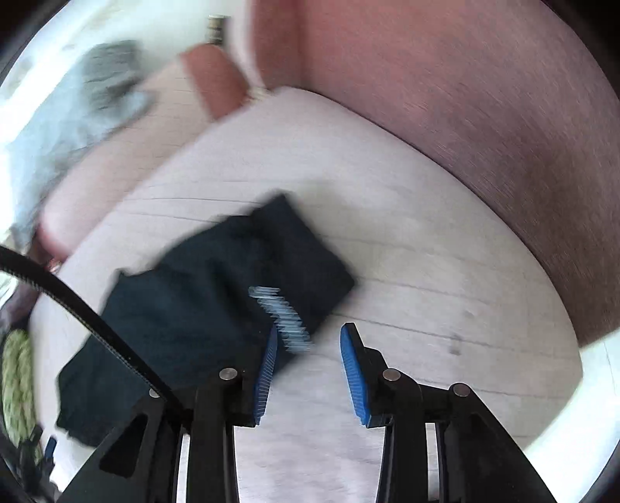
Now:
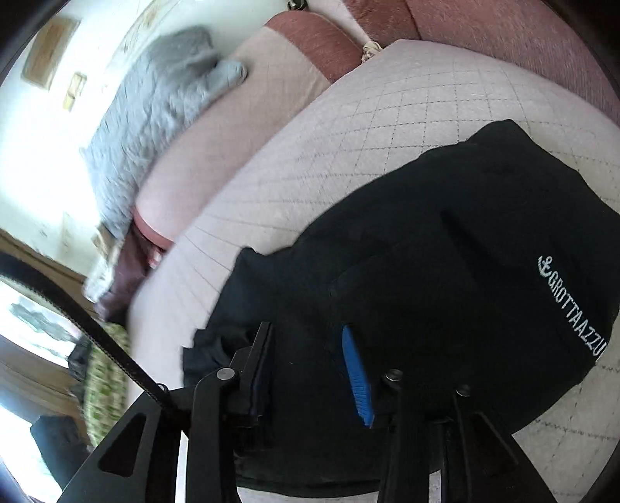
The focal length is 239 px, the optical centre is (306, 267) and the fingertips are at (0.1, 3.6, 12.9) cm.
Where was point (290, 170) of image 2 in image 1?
[156, 206]
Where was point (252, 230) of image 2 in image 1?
[126, 254]
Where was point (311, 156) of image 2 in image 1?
[172, 197]
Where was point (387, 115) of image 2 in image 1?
[230, 171]
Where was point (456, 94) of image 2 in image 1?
[287, 157]
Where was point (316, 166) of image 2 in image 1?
[172, 208]
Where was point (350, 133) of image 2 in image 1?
[201, 182]
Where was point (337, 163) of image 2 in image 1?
[185, 208]
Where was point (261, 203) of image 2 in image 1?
[132, 232]
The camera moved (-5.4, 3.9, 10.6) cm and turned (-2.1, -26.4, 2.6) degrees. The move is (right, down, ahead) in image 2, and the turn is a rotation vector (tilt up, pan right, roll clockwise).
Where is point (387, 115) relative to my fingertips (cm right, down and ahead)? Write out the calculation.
Same point in image 1: (230, 171)
Lens distortion: too large to triangulate
Depth by eye ≈ 21.5 cm
Right of the camera ≈ 9.0 cm
Down from the camera ≈ -16.9 cm
From the fingertips = (right, down, depth) - fingertips = (9.0, -16.9, 21.5) - (0.1, 3.6, 12.9) = (8.9, -20.5, 8.6) cm
Between the fingers? no
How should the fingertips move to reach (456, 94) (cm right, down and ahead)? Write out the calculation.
Same point in image 1: (287, 157)
Lens distortion: too large to triangulate
Depth by eye ≈ 16.0 cm
Right of the camera ≈ 15.6 cm
Down from the camera ≈ -18.0 cm
From the fingertips = (right, down, depth) - fingertips = (15.6, -18.0, 16.0) - (0.1, 3.6, 12.9) = (15.5, -21.6, 3.1) cm
Between the fingers? no
